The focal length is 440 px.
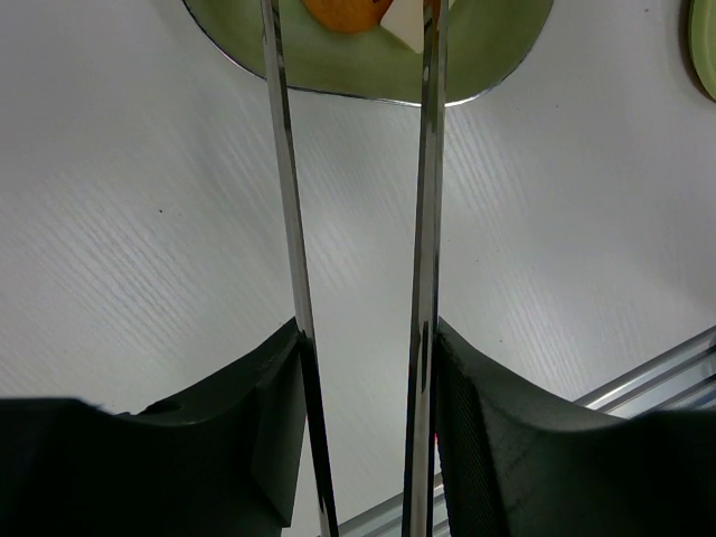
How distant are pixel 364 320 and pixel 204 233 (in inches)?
3.86

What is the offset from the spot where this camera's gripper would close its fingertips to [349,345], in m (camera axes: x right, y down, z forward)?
(-0.009, 0.025, 0.105)

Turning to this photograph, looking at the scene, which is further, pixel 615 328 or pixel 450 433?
pixel 615 328

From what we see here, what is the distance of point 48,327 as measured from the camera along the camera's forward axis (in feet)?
0.702

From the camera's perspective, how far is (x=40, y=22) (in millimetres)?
166

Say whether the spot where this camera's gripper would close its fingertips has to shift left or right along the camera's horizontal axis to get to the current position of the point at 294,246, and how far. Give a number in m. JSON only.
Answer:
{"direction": "left", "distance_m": 0.036}

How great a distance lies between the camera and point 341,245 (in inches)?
8.97

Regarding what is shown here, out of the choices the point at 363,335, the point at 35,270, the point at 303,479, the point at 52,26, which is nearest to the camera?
the point at 52,26

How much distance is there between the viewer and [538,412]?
69 mm

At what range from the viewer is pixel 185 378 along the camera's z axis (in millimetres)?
241

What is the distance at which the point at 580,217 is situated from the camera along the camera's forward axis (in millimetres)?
251

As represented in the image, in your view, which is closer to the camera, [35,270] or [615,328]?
[35,270]

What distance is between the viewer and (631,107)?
23.0 centimetres

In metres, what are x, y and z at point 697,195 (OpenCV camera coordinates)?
(0.202, -0.045, 0.262)

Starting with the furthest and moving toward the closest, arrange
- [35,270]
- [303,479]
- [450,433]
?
1. [303,479]
2. [35,270]
3. [450,433]

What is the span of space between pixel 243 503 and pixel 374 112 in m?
0.176

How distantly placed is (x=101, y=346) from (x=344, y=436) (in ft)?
0.498

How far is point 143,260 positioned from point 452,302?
167 mm

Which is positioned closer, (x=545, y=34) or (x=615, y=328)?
(x=545, y=34)

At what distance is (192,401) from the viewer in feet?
0.256

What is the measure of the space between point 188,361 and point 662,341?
0.317 meters

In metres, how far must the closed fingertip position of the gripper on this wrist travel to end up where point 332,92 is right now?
0.089

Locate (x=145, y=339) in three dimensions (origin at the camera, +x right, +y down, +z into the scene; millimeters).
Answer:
(-114, 37, 227)

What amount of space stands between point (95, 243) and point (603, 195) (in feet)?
0.881

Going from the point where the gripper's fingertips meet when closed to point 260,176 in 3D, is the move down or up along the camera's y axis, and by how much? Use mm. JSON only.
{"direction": "up", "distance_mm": 63}

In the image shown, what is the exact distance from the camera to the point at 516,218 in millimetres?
243

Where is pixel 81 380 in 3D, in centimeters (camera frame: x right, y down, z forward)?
(-15.0, 5.9, 22.9)
